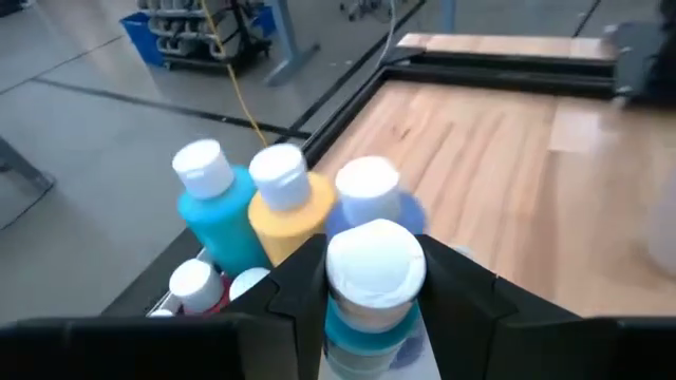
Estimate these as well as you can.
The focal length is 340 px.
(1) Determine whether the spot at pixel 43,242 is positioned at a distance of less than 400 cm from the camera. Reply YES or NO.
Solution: YES
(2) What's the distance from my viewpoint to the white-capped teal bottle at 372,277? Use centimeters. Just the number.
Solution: 9
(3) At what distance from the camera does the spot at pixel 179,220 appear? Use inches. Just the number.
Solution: 65
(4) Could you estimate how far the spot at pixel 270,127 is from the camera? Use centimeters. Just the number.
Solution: 210
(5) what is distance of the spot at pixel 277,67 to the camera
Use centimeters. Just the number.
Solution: 271
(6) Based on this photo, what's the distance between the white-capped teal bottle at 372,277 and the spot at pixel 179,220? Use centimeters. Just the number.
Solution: 175
